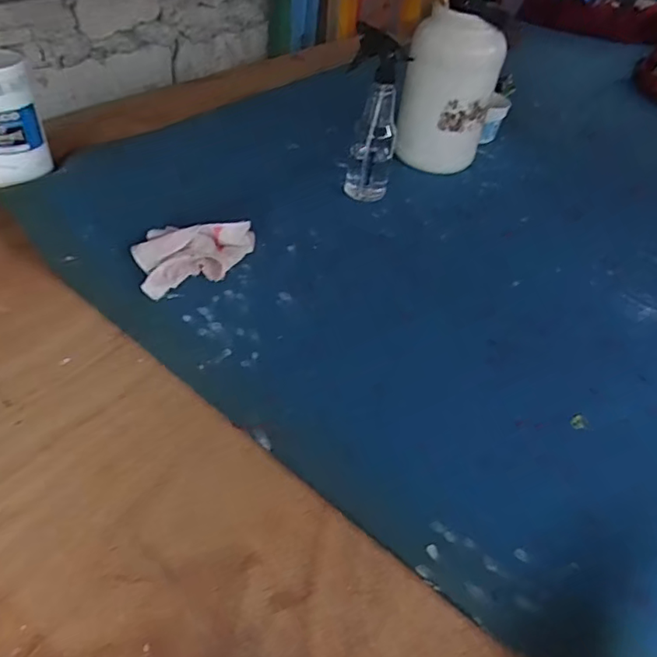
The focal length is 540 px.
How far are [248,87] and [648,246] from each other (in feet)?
2.740

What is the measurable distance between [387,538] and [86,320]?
425 mm

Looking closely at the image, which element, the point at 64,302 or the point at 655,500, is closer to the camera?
the point at 655,500

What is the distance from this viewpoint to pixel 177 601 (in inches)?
17.25

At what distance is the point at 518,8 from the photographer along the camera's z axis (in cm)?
143.3

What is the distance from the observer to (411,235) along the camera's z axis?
82.3 cm

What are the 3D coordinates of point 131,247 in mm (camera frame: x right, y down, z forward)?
(-259, -106, 714)

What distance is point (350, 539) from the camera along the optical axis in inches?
19.37

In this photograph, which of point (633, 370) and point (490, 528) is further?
point (633, 370)

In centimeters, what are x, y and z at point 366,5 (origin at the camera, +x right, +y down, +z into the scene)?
(10.4, -89.2, 149.7)

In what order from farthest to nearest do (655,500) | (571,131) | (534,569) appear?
(571,131) → (655,500) → (534,569)

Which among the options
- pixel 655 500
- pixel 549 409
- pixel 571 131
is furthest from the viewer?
pixel 571 131

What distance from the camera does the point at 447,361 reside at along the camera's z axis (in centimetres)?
65.0

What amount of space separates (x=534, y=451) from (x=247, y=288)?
395 millimetres

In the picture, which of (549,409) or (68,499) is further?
(549,409)

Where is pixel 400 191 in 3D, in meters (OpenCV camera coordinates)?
(0.121, -0.231, 0.911)

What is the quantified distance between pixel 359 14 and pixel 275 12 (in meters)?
0.254

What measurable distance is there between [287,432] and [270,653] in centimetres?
20.4

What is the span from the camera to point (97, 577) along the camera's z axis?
1.459 feet

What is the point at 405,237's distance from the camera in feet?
2.684

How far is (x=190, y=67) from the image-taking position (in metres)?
1.282

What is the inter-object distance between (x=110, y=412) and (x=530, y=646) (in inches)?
17.31

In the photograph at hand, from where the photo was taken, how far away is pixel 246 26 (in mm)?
1340
